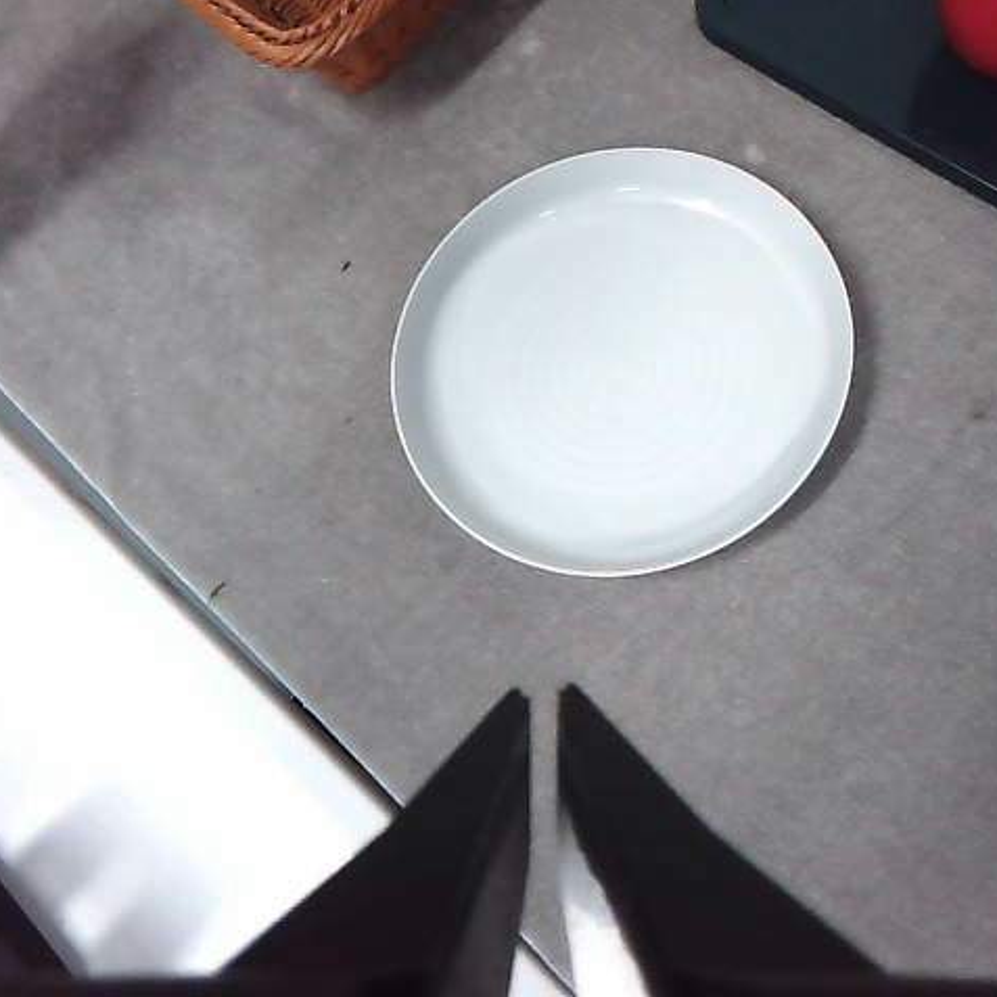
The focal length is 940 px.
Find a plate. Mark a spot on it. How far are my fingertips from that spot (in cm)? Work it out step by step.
Where the fingertips would meet: at (546, 718), depth ≈ 12.3 cm
Plate: at (621, 350), depth ≈ 39.4 cm
Forward = object depth - fingertip depth = 39.4 - 12.3 = 27.1 cm
Right of the fingertips ≈ 3.4 cm
Down from the fingertips ≈ -8.9 cm
Total distance = √(forward² + right² + down²) = √(27.1² + 3.4² + (-8.9)²) = 28.7 cm
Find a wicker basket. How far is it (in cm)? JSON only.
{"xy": [352, 36], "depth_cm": 40.2}
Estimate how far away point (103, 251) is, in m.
0.475
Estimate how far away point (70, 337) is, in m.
0.464
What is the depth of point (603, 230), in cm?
41.1
